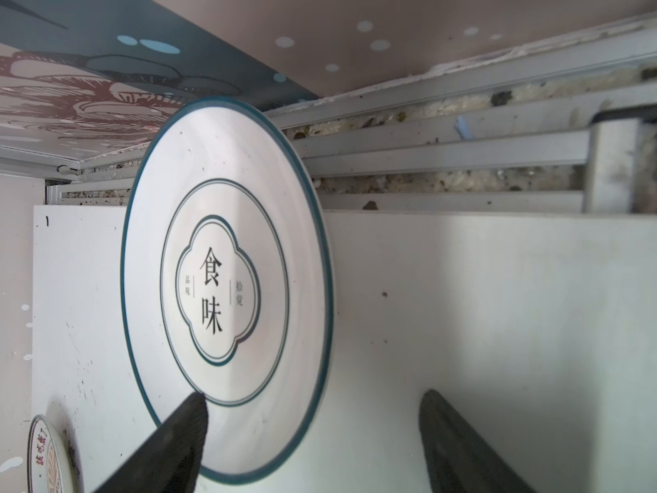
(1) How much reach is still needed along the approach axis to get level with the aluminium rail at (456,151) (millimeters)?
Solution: 52
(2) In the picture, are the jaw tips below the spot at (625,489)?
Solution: no
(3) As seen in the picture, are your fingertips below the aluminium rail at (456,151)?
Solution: yes
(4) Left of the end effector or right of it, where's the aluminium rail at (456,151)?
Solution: right
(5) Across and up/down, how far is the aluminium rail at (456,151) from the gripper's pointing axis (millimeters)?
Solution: right: 58 / up: 69
